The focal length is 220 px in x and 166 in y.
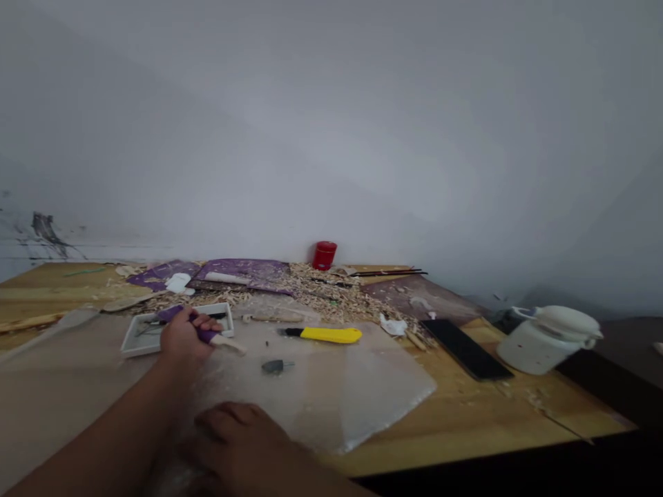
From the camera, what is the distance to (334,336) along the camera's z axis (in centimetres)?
45.0

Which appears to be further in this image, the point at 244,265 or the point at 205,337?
the point at 244,265

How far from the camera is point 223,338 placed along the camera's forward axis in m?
0.307

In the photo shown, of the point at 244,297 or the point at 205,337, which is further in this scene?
the point at 244,297

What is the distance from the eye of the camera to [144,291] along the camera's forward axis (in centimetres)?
48.8

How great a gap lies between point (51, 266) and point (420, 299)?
1.094m

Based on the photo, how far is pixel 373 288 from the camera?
689mm

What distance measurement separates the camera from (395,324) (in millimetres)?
518

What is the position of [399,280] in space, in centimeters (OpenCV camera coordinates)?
(22.2, 14.2, 77.6)

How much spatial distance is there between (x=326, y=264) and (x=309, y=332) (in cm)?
34.1

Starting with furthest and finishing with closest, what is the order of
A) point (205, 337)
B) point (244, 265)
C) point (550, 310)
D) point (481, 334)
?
point (244, 265) > point (481, 334) > point (550, 310) > point (205, 337)

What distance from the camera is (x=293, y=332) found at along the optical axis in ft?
1.467

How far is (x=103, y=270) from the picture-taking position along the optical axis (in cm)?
53.9

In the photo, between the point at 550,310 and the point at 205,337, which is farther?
the point at 550,310

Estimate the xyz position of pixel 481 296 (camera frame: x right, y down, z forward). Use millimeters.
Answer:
(770, 336, 1279)

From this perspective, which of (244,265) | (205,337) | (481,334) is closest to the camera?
(205,337)

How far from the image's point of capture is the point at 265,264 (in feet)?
2.315

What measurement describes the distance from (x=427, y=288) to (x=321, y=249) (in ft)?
1.233

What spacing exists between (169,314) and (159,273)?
32.1cm

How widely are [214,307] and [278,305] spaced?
14.9cm

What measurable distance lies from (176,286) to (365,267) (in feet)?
2.052

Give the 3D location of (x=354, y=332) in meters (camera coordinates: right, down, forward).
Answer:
(0.045, 0.234, 0.466)

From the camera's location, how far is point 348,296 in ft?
2.002
